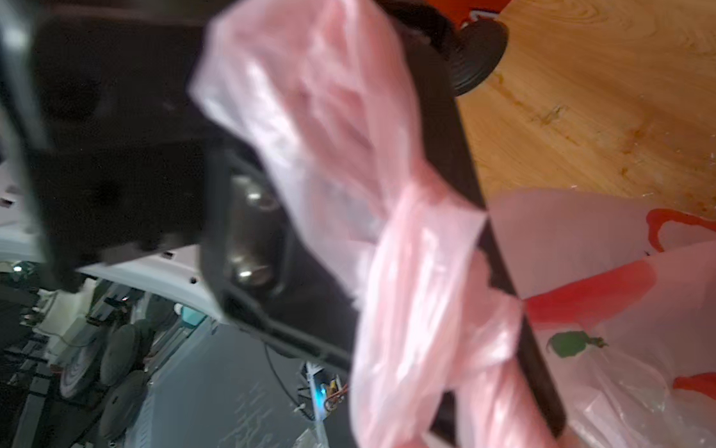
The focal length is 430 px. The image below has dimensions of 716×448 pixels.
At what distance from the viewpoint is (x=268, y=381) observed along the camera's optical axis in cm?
57.3

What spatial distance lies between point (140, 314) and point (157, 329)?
0.133m

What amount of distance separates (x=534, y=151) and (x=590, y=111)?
65mm

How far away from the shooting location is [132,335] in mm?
934

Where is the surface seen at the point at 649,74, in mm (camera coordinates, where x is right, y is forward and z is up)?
(277, 379, 133)

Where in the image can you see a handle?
(421, 291)

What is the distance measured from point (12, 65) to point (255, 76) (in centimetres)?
3.3

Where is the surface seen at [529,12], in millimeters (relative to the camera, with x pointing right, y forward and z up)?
(229, 559, 258)

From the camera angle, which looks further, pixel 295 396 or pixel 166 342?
pixel 166 342

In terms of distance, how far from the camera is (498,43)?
564 millimetres

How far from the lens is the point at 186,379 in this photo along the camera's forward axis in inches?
29.07

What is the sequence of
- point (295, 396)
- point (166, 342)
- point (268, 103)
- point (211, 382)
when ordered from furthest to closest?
point (166, 342) > point (211, 382) > point (295, 396) > point (268, 103)

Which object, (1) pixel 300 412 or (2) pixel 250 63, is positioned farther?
(1) pixel 300 412

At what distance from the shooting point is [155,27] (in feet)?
0.228

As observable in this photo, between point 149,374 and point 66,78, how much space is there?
893 mm

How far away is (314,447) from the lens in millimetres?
457

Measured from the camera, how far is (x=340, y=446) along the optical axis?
42.9 centimetres

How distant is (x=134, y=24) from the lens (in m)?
0.069
